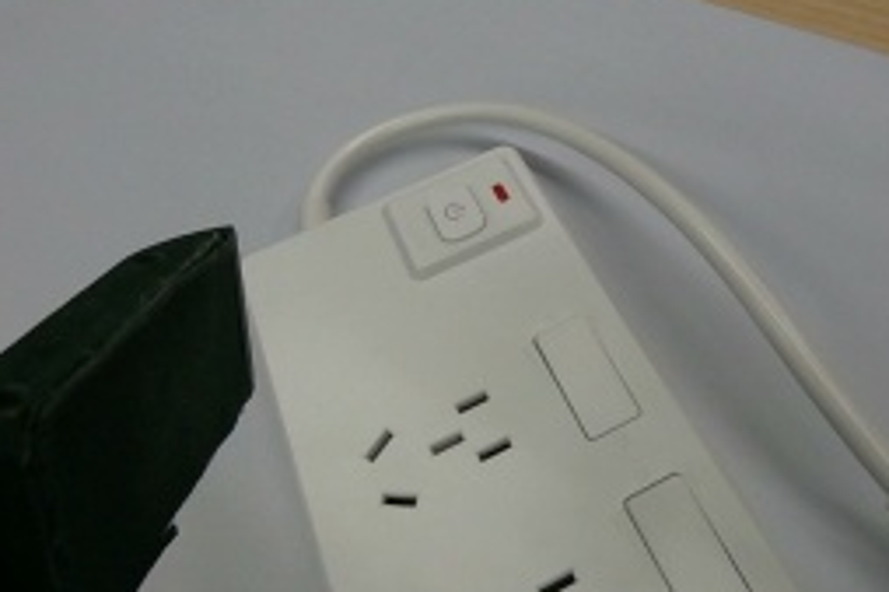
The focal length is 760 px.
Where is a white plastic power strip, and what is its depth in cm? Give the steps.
Position in the image: (523, 499)
Opposite edges: (317, 529), (661, 382)
Size in pixels = sqrt((661 - 317)^2 + (529 - 382)^2) = 374 px
Actual size: about 8.3 cm
Depth = focal length * actual size / size in pixels = 760 * 8.3 / 374 = 16.9 cm
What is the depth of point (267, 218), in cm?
25.0
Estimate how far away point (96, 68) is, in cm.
30.8
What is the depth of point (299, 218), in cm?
24.8
